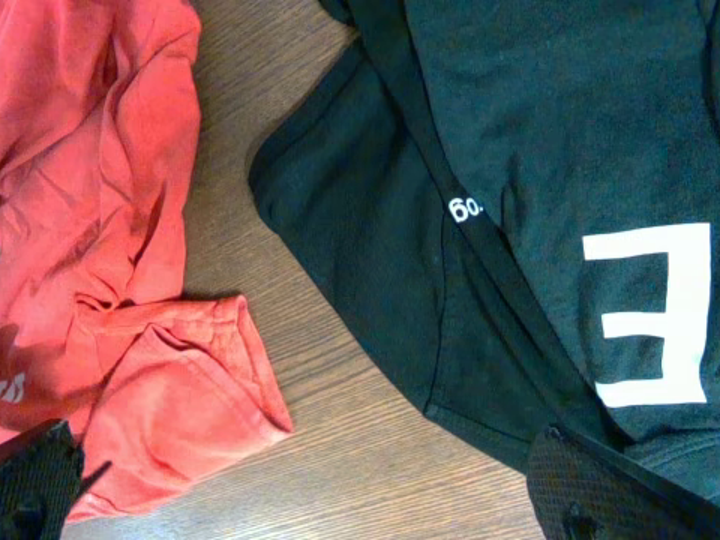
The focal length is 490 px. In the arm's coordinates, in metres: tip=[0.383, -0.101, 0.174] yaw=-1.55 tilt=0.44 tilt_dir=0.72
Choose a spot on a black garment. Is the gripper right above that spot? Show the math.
Black garment: at (585, 120)
Going straight down, the gripper lands at: (399, 306)
Gap right in the picture ~ 0.081 m
Gap up in the picture ~ 0.089 m
Picture right, in the arm's axes = (cos(yaw), sin(yaw)) = (cos(-1.55), sin(-1.55)) = (0.021, -1.000)
Picture up, in the arm's axes = (-sin(yaw), cos(yaw)) = (1.000, 0.021)
Move = gap right * picture right + gap up * picture up = 0.081 * (0.021, -1.000) + 0.089 * (1.000, 0.021) = (0.091, -0.079) m
Target = tip + move = (0.383, -0.101) + (0.091, -0.079) = (0.474, -0.180) m
Distance to move = sqrt(0.091**2 + (-0.079)**2) = 0.121 m
Lined up (within 0.02 m)? 0.121 >= 0.02, so no
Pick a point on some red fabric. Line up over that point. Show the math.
Red fabric: at (23, 329)
Going straight down, the gripper lands at: (399, 306)
Gap right in the picture ~ -0.246 m
Gap up in the picture ~ -0.029 m
Picture right, in the arm's axes = (cos(yaw), sin(yaw)) = (cos(-1.55), sin(-1.55)) = (0.021, -1.000)
Picture up, in the arm's axes = (-sin(yaw), cos(yaw)) = (1.000, 0.021)
Move = gap right * picture right + gap up * picture up = -0.246 * (0.021, -1.000) + (-0.029) * (1.000, 0.021) = (-0.034, 0.245) m
Target = tip + move = (0.383, -0.101) + (-0.034, 0.245) = (0.349, 0.144) m
Distance to move = sqrt((-0.034)**2 + 0.245**2) = 0.247 m
Lined up already (within 0.02 m)? 0.247 >= 0.02, so no
